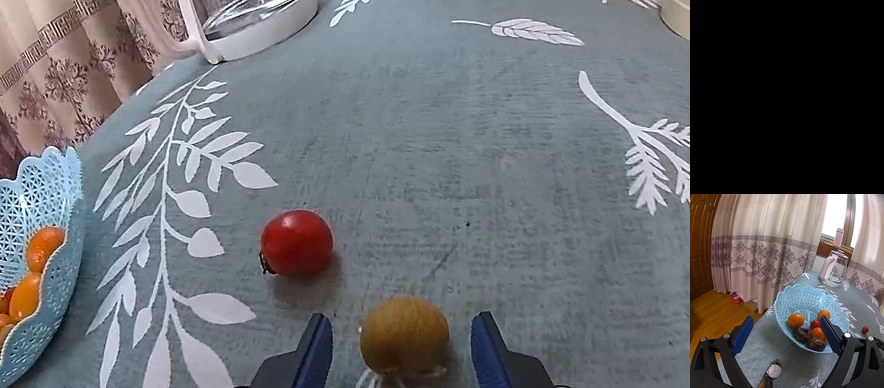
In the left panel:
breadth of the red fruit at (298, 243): 31 mm
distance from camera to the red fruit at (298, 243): 151 mm
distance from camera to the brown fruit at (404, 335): 115 mm
